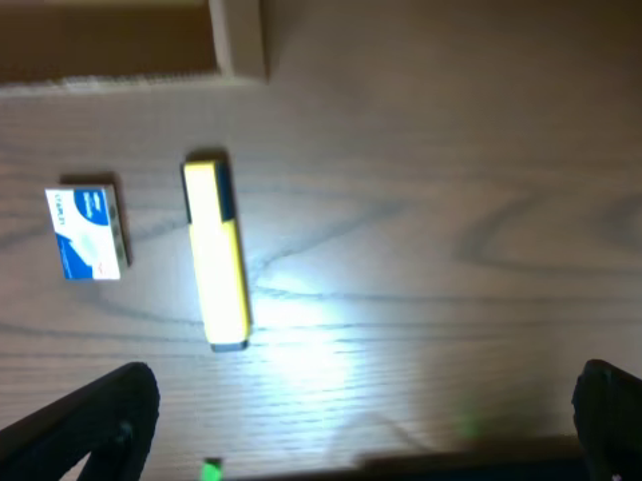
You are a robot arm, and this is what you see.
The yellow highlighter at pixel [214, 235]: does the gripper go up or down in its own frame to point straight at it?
Down.
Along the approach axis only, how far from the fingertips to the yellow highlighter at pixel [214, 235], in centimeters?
Approx. 14.5 centimetres.
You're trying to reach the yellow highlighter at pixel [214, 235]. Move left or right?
Left.
